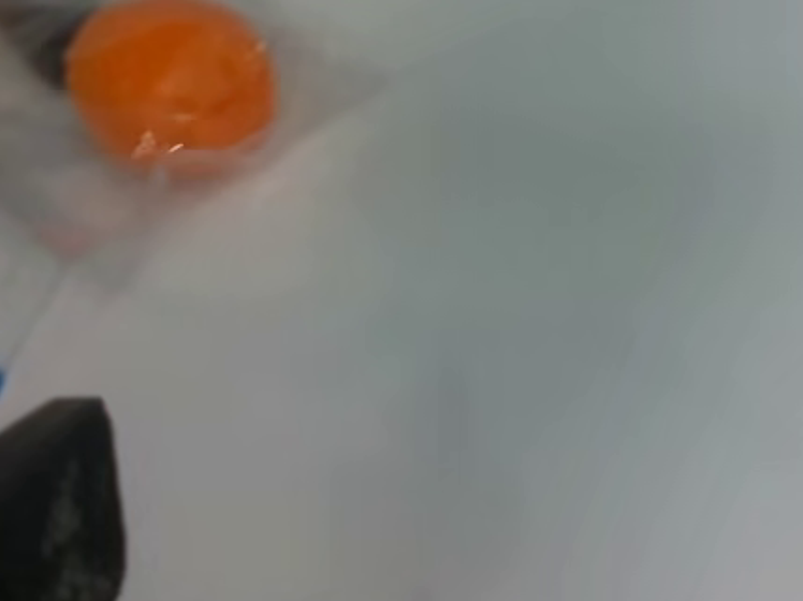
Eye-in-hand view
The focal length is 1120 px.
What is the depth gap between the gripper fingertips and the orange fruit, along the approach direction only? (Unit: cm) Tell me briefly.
31.5 cm from the fingertips.

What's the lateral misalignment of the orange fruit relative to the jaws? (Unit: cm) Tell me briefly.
13.5 cm left.

